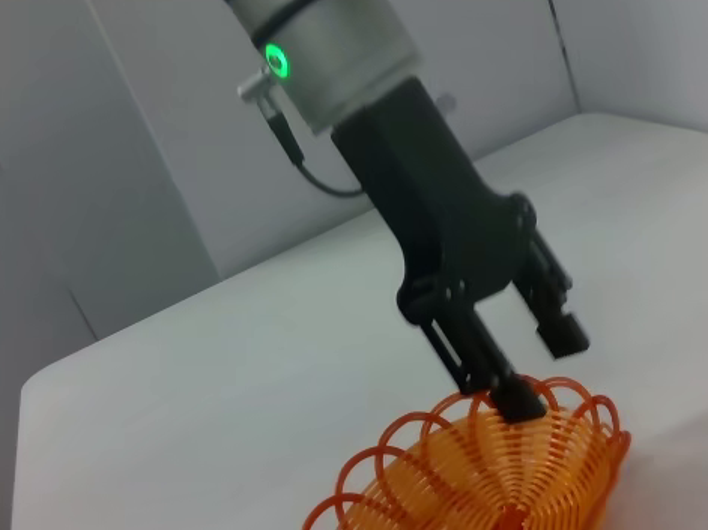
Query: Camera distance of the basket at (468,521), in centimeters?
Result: 42.0 cm
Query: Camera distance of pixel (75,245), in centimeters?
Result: 117.8 cm
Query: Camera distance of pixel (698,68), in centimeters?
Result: 72.5 cm
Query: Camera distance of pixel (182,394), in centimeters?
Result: 66.6 cm
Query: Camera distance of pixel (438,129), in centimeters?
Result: 35.5 cm
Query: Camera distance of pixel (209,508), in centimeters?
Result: 51.7 cm
